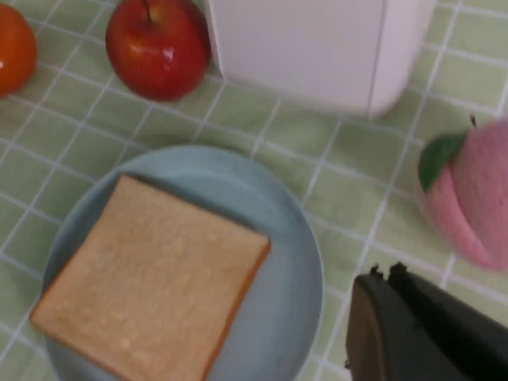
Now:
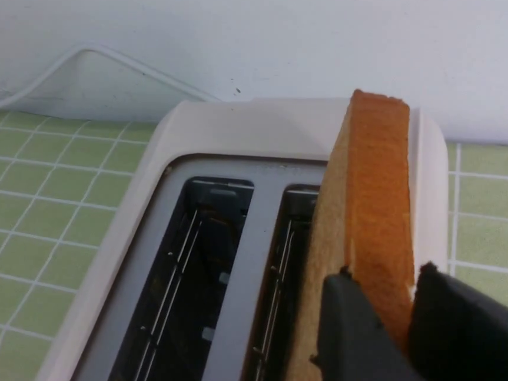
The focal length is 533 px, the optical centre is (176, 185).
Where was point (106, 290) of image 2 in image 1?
out of view
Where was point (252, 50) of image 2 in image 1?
out of view
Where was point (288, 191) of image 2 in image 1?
out of view
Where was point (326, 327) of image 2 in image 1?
on the gripper
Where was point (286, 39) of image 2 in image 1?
out of view
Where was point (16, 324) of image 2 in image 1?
out of view
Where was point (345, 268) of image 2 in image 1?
on the gripper
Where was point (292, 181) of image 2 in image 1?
out of view
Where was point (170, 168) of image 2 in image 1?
out of view
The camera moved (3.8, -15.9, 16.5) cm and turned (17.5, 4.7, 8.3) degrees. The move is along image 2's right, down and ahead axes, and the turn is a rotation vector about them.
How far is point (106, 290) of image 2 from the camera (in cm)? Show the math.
In image 1: out of view, so can't triangulate
Depth ~ 19.4 cm
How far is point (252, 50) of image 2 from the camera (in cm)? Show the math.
In image 1: out of view, so can't triangulate
Depth ~ 41.8 cm
